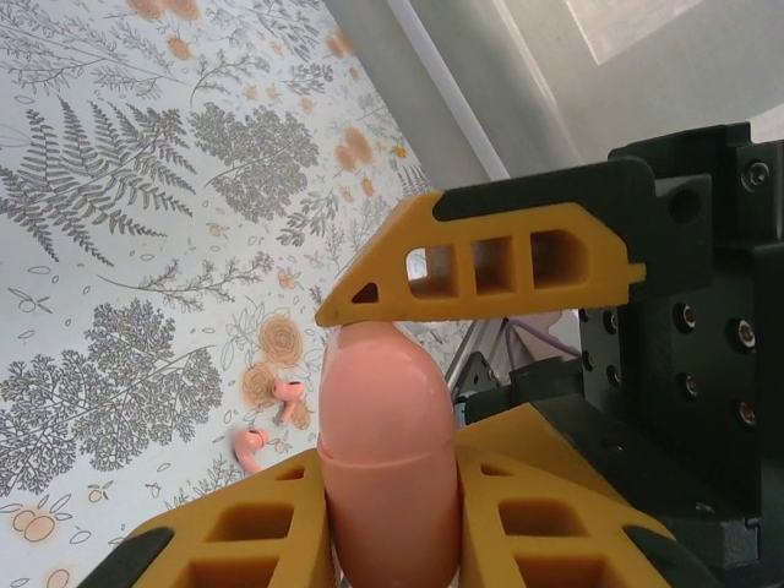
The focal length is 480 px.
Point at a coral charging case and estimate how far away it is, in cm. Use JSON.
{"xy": [385, 429], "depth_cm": 6.9}
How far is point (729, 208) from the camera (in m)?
0.10
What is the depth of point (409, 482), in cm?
7.0
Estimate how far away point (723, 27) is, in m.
0.56
